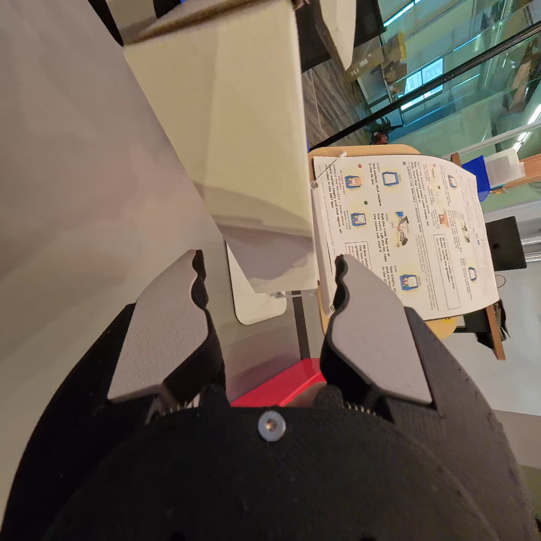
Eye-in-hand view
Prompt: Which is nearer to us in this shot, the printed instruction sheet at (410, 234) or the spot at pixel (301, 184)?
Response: The spot at pixel (301, 184).

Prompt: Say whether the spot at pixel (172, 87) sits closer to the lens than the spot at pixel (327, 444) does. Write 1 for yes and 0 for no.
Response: 0

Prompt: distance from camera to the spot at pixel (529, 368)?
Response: Approx. 3219 millimetres.

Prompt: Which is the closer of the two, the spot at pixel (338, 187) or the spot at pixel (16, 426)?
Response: The spot at pixel (16, 426).

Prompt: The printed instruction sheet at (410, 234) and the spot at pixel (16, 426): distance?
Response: Approx. 524 millimetres.

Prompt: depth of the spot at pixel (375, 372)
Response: Approx. 64 millimetres.

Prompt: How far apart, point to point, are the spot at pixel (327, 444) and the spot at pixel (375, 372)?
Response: Approx. 26 millimetres.

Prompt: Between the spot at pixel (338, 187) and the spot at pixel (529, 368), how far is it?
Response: Approx. 4807 millimetres.

